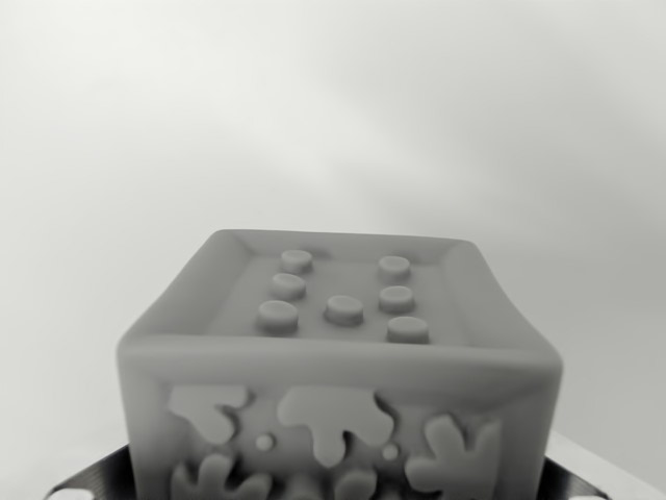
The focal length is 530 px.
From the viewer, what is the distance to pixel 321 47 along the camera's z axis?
7.97 inches

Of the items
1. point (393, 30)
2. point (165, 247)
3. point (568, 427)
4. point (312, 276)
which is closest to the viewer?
point (312, 276)

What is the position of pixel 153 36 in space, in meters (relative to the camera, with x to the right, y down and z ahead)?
(-0.071, -0.081, 0.201)

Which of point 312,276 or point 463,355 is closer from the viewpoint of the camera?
point 463,355

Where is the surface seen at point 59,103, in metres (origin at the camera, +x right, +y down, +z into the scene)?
(-0.110, -0.058, 0.207)

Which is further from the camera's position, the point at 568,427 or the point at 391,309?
the point at 568,427

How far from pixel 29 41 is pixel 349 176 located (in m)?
0.132

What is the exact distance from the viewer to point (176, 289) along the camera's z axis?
0.082m

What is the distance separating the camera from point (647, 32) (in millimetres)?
202

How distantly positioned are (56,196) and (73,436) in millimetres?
114

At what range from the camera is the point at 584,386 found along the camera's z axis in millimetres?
243

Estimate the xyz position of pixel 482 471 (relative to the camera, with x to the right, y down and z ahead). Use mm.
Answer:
(20, 31, 74)

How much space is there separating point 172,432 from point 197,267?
0.028 metres

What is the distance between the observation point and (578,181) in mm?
218

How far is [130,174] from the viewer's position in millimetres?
215

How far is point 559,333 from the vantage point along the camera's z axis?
236 millimetres

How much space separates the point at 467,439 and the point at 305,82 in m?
0.165

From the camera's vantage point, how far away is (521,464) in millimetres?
75

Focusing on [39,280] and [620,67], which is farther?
[39,280]

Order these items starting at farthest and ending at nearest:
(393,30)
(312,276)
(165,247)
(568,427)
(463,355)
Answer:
1. (568,427)
2. (165,247)
3. (393,30)
4. (312,276)
5. (463,355)

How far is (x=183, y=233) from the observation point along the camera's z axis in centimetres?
22.2

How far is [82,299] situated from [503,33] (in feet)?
0.669

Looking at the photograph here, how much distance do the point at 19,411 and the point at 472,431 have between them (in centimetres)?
24.4
